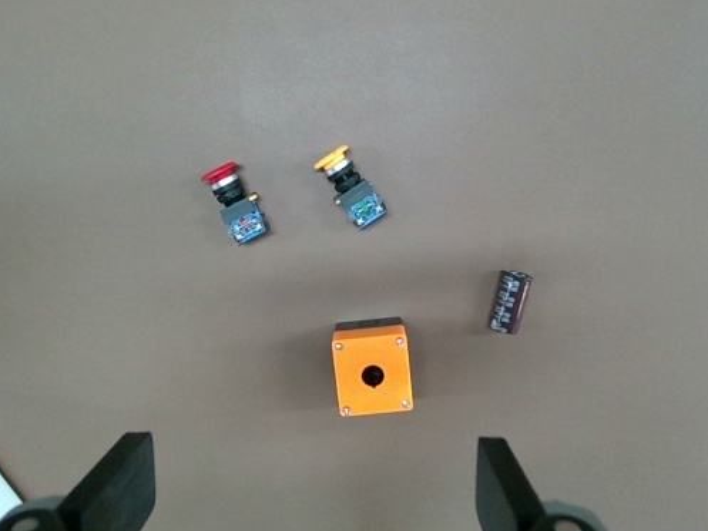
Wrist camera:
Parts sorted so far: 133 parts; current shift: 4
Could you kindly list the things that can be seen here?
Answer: There are two push-button switches, one red-capped and one yellow-capped, an orange box with a hole, a dark cylindrical component with pale markings, and parts of a gripper.
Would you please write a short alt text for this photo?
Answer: A robot gripper's view of electrical parts scattered on a plain grey surface.
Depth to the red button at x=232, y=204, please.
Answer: 54.4 cm
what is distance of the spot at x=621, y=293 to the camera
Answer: 57.9 cm
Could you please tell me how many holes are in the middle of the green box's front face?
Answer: The box is orange, with one central hole.
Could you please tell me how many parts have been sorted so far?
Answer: 133 parts
